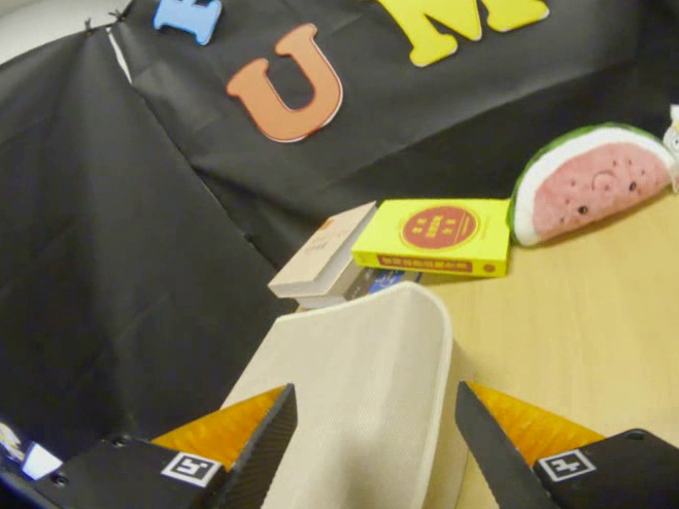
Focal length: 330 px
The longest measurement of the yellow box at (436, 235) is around 26.3cm.
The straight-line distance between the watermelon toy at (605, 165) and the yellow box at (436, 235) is 30.7cm.
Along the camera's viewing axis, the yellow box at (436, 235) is 54.9cm out.
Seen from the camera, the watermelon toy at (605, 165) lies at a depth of 40.1cm.
